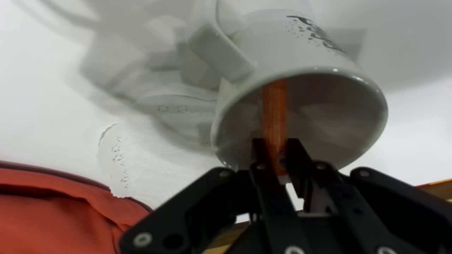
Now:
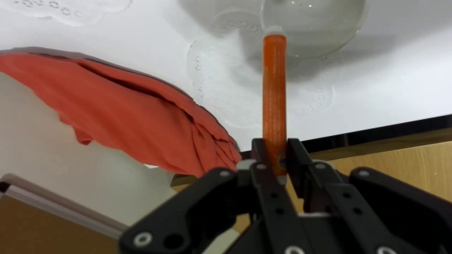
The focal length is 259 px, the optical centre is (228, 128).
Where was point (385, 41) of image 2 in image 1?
hidden
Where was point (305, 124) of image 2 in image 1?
hidden
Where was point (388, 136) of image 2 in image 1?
hidden
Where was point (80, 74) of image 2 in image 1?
out of view
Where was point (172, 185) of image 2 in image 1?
out of view
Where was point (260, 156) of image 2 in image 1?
on the gripper
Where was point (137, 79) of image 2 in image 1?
[19, 178]
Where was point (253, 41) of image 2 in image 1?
[196, 126]
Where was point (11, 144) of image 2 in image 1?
out of view
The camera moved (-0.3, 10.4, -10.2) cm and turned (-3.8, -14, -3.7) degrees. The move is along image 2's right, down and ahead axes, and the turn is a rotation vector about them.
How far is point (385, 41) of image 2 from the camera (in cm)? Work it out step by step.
Match in image 1: hidden, so can't triangulate
Depth ≈ 33.4 cm
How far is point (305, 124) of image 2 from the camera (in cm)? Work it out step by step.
Match in image 1: hidden, so can't triangulate
Depth ≈ 47.8 cm
